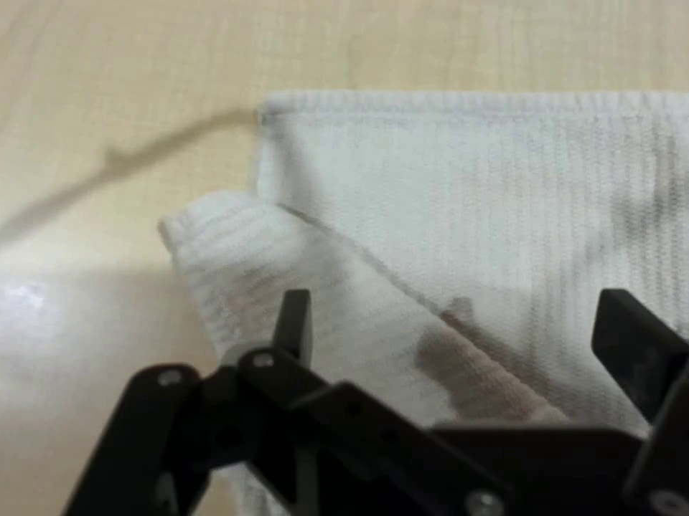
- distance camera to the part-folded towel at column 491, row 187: 24.3 cm.
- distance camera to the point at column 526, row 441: 9.3 cm.
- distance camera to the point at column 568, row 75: 25.3 cm.
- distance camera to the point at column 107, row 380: 24.6 cm.
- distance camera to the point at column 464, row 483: 7.2 cm.
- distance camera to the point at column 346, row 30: 26.6 cm.
